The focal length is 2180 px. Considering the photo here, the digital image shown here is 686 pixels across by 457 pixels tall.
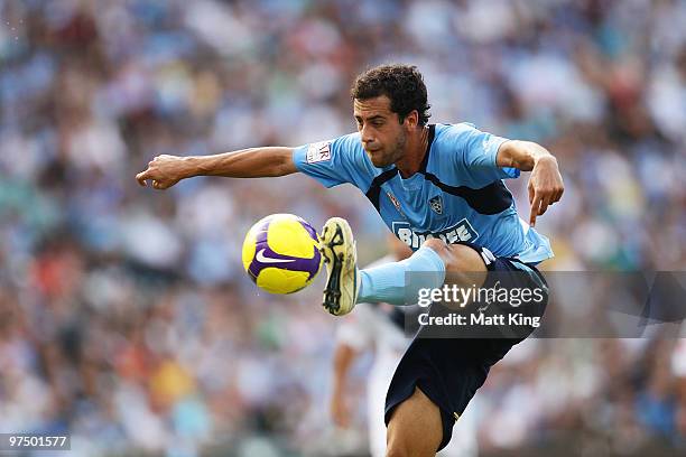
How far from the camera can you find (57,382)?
65.0 feet

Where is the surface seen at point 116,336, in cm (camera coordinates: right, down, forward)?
(-212, 101, 2037)

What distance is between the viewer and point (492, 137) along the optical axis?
35.1 feet

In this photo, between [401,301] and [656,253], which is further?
[656,253]

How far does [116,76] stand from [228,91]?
1165 mm

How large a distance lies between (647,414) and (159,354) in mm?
4550

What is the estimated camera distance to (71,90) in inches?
855

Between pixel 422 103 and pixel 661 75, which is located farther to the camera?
pixel 661 75

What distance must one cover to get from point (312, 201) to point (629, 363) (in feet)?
11.4

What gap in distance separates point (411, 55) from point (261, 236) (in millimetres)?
12334

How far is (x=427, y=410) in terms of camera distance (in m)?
11.1

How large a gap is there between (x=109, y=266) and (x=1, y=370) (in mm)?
1822

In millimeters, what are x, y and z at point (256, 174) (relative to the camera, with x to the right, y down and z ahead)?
(-483, -302, 12117)

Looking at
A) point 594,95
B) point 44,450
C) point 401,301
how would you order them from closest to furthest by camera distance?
1. point 401,301
2. point 44,450
3. point 594,95

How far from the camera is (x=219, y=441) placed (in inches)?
774

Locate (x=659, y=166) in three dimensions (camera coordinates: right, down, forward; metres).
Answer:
(3.27, -0.64, 22.50)

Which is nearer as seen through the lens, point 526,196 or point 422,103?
point 422,103

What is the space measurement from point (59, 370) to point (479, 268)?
988 centimetres

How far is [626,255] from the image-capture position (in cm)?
2152

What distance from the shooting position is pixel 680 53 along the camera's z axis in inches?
924

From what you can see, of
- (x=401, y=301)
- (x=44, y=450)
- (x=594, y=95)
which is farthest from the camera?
(x=594, y=95)

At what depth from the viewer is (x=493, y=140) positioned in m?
10.6

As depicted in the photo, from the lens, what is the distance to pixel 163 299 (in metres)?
20.8
